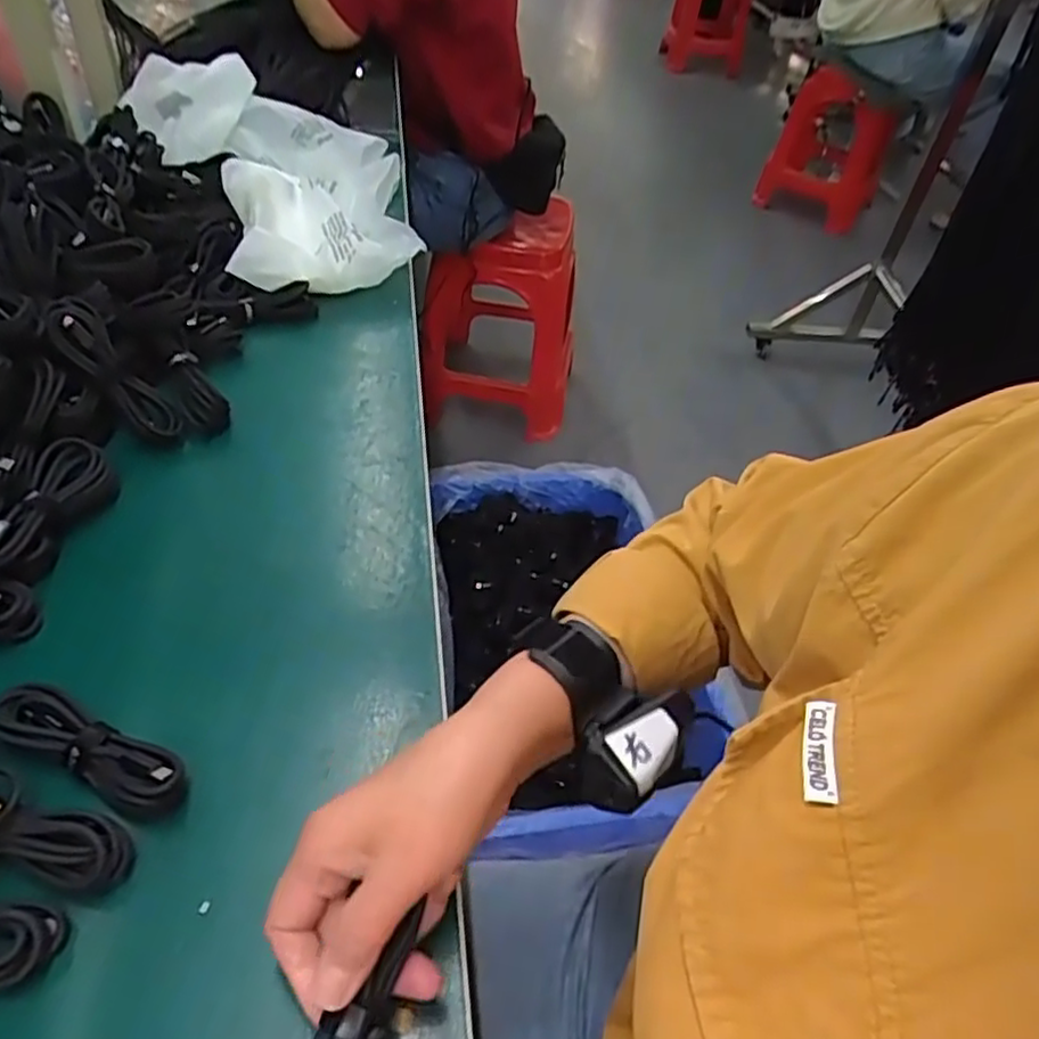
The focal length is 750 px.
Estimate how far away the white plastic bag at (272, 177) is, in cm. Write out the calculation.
Edge pixels: (214, 59), (365, 289)
Physical size ~ 27.1 cm
Apparent size = sqrt((365 - 214)**2 + (289 - 59)**2) = 275 px
Depth = focal length * physical size / apparent size = 750 * 27.1 / 275 = 73.9 cm
